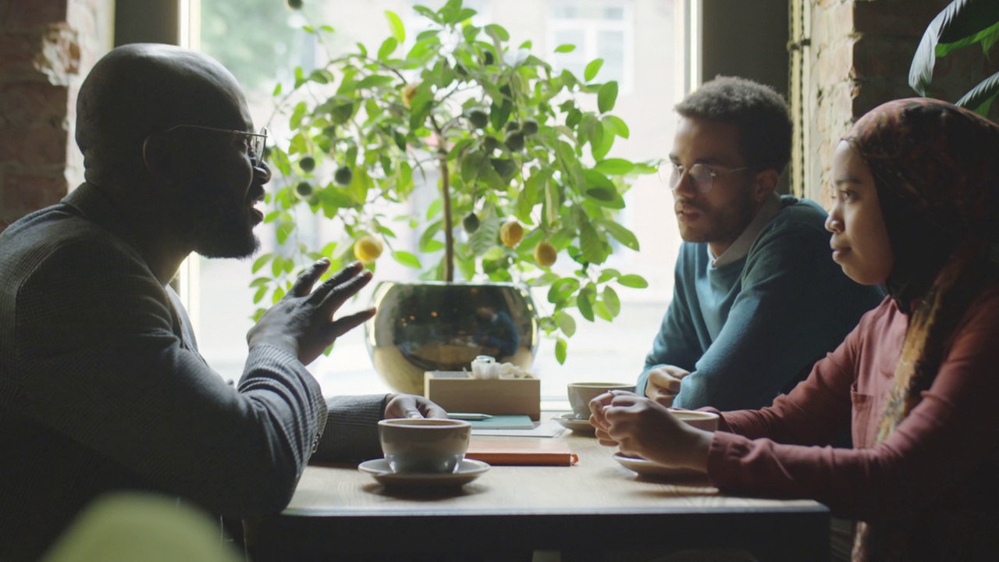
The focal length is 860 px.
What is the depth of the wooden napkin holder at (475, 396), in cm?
157.7
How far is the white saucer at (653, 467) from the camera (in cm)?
108.8
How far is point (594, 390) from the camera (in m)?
1.508
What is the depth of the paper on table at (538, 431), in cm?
143.7
